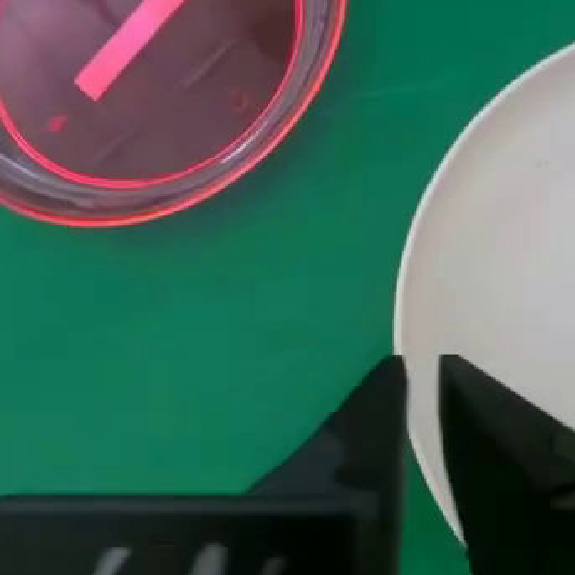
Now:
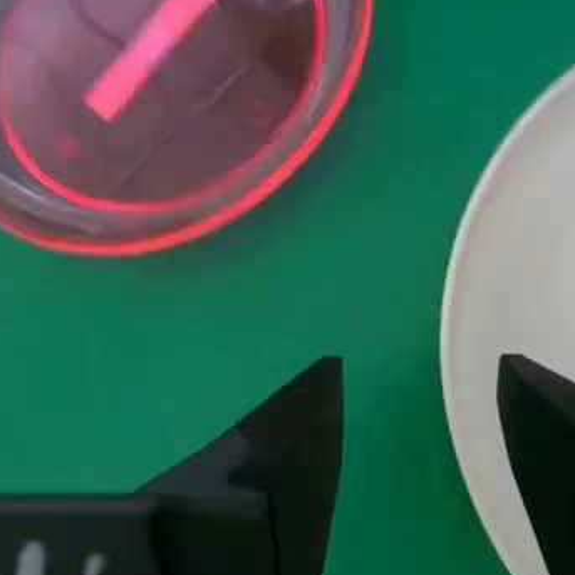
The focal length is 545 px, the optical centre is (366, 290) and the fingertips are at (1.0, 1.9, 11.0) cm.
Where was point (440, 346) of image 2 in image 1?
[394, 334]
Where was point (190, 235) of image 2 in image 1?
[172, 212]
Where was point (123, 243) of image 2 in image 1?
[108, 218]
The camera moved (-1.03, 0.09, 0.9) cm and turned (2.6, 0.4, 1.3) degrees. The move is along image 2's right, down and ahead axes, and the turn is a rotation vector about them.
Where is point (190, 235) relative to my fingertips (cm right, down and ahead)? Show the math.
In image 1: (172, 212)
Lens distortion: small
Without the rotation = (172, 212) rotated by (-2.6, -0.4, -1.3) degrees = (167, 241)
Shift in x = 167 − 190 = -23 px
Pixels from centre = 167 − 366 = -199 px
Depth = (focal length × move right − pixels from centre × move ahead) / shift = (545 × (-1.03) − (-199) × 0.9) / (-23) = (-561.35 − (-179.1)) / (-23) = -382.25 / (-23) = 16.6 cm
Right of the camera = (x − centre x) × depth / focal length = (190 − 366) × 16.6 / 545 = -5.4 cm
Down from the camera = (y − centre y) × depth / focal length = (235 − 290) × 16.6 / 545 = -1.7 cm
From the fingertips = (right, down, depth) − fingertips = (-5.4, -1.7, 16.6) − (1.0, 1.9, 11.0) = (-6.4, -3.6, 5.6) cm
If I closed now, would that point be between the fingertips? no
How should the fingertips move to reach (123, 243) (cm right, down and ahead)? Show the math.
In image 1: (108, 218)
Lens distortion: small
Without the rotation = (108, 218) rotated by (-2.6, -0.4, -1.3) degrees = (103, 249)
Shift in x = 103 − 123 = -20 px
Pixels from centre = 103 − 366 = -263 px
Depth = (focal length × move right − pixels from centre × move ahead) / shift = (545 × (-1.03) − (-263) × 0.9) / (-20) = (-561.35 − (-236.7)) / (-20) = -324.65 / (-20) = 16.2 cm
Right of the camera = (x − centre x) × depth / focal length = (123 − 366) × 16.2 / 545 = -7.2 cm
Down from the camera = (y − centre y) × depth / focal length = (243 − 290) × 16.2 / 545 = -1.4 cm
From the fingertips = (right, down, depth) − fingertips = (-7.2, -1.4, 16.2) − (1.0, 1.9, 11.0) = (-8.2, -3.3, 5.2) cm
If I closed now, would that point be between the fingertips? no
